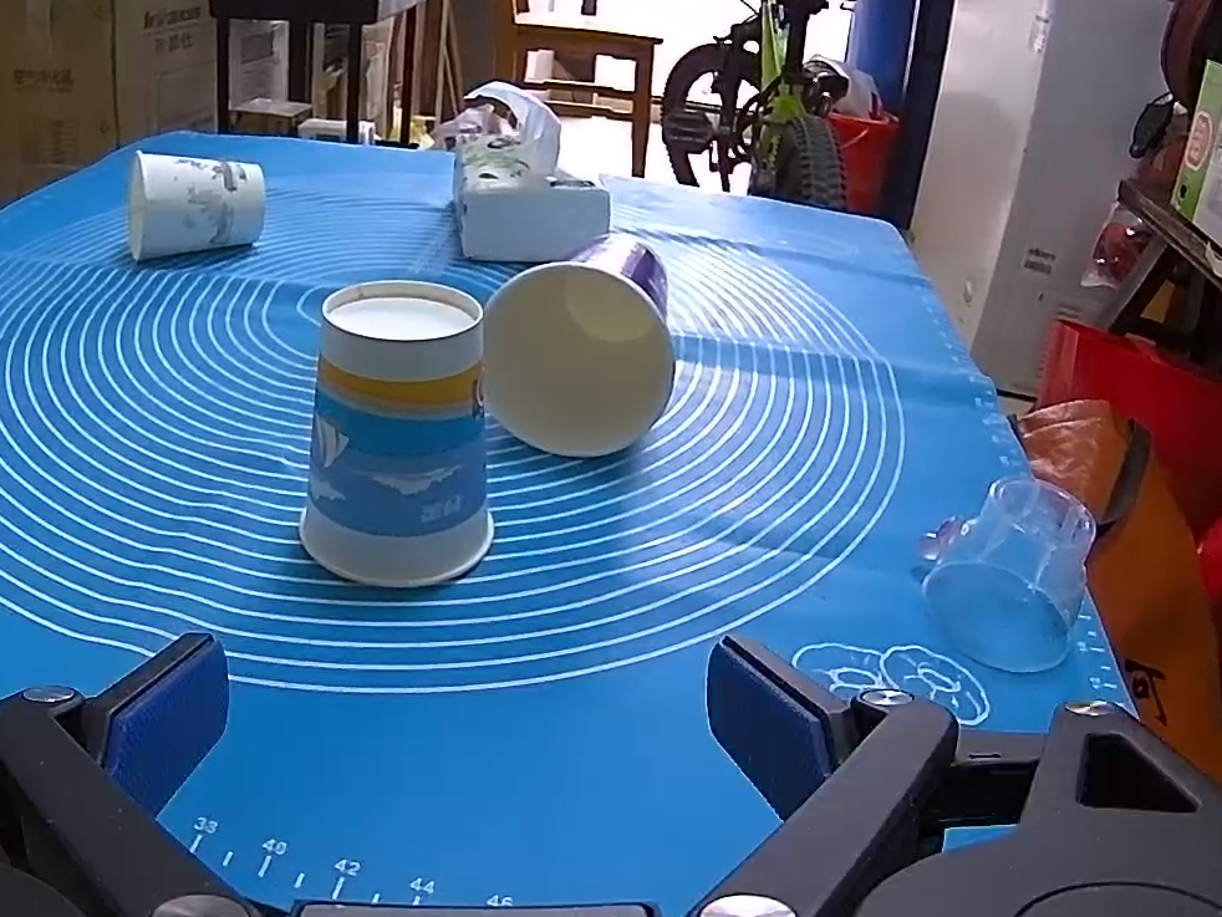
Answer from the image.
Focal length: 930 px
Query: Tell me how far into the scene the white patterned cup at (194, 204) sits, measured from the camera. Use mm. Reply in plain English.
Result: Measured from the camera, the white patterned cup at (194, 204) is 518 mm away.
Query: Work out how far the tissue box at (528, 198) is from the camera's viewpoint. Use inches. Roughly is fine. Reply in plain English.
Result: The tissue box at (528, 198) has a depth from the camera of 21 in.
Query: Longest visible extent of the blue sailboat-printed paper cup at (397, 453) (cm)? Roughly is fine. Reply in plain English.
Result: Along its longest axis, the blue sailboat-printed paper cup at (397, 453) measures 10 cm.
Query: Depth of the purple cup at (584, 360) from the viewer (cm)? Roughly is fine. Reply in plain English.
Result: The purple cup at (584, 360) lies at roughly 36 cm from the camera.
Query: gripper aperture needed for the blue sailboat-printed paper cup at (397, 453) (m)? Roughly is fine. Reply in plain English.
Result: From the image, the width of the blue sailboat-printed paper cup at (397, 453) is estimated at 0.06 m.
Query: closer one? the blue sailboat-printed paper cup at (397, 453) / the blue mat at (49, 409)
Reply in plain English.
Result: Depth-wise, of the blue sailboat-printed paper cup at (397, 453) and the blue mat at (49, 409), the nearer is the blue sailboat-printed paper cup.
